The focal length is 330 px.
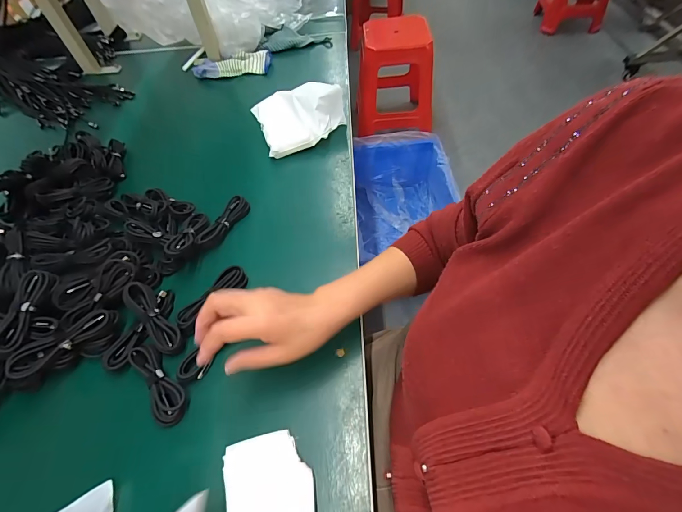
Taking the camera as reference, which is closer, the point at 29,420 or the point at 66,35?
the point at 29,420

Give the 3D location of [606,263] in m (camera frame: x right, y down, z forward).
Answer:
(0.140, 0.004, 0.177)

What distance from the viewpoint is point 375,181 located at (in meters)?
1.59

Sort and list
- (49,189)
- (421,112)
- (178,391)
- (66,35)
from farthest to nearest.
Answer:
(421,112) > (66,35) > (49,189) > (178,391)

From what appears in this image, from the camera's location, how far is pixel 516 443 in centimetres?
19.8

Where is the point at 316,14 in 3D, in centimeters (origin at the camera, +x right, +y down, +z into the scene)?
(-7.5, -73.6, 101.8)

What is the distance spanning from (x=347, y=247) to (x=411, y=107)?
5.542 ft

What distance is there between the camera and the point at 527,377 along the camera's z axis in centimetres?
20.4

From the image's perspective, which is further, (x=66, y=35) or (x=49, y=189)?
(x=66, y=35)

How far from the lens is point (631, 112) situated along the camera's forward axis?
201 mm

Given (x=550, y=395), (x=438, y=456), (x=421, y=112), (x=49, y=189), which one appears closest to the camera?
(x=550, y=395)

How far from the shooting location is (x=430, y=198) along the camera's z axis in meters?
1.55

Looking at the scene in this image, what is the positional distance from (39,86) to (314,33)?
692mm

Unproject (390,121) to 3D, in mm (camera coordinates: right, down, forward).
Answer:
(258, -697, 1732)

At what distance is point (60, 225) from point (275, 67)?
0.60 metres

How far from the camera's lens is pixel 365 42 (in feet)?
5.26

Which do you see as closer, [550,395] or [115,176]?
[550,395]

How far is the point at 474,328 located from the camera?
0.23 m

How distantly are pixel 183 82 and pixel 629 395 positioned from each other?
98.5cm

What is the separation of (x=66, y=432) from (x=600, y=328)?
0.54 m

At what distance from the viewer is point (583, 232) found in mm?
195

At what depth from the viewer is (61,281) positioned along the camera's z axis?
18.32 inches
